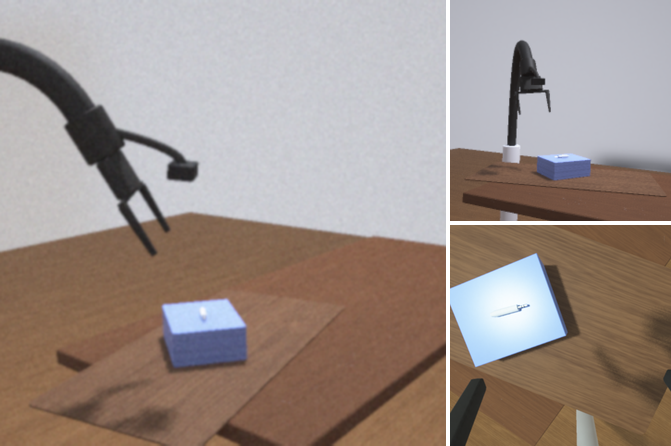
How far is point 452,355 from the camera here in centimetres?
32.6

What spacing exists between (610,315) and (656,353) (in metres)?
0.101

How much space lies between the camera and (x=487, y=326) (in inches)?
10.02

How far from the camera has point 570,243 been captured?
0.288 metres

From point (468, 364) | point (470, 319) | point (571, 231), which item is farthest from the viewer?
point (468, 364)

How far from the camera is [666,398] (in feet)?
3.902

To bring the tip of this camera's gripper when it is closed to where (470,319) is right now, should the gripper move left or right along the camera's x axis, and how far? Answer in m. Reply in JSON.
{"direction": "left", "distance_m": 0.140}

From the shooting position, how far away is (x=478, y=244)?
300 mm

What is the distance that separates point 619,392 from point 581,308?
163 mm

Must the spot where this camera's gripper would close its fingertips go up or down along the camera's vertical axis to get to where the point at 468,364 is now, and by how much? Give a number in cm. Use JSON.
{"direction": "down", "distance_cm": 2.9}

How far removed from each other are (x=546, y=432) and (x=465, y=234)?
1.327 m

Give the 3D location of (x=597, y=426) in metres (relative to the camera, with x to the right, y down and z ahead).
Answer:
(0.262, 0.654, 1.251)

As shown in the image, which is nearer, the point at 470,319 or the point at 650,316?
the point at 470,319

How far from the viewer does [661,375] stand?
0.299 metres

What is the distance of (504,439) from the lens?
132.1 centimetres

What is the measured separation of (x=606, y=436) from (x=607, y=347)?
1.212m

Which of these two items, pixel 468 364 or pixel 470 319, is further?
pixel 468 364

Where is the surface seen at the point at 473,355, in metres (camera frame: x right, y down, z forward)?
(-0.130, 0.030, 0.261)

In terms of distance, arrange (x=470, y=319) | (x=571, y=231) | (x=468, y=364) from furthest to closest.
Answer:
(x=468, y=364) > (x=571, y=231) > (x=470, y=319)

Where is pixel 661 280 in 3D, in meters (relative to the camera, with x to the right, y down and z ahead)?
(0.163, -0.090, 0.283)

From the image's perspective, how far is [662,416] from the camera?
3.953 feet

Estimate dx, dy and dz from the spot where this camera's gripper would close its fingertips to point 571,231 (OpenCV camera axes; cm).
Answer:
(1.0, -19.6, 19.1)

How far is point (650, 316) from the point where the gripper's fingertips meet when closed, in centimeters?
24.4

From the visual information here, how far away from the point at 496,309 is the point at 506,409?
19.6 centimetres

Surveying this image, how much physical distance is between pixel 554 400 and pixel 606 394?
94 mm

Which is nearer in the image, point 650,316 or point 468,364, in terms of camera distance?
point 650,316

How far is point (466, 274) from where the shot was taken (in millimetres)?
307
